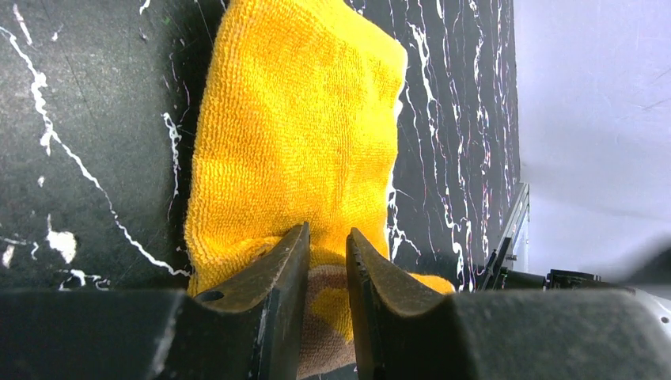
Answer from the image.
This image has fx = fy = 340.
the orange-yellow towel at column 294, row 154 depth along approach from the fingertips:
1.5 cm.
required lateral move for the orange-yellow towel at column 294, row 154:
Left.
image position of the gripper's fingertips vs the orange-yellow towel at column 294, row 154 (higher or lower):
Lower.
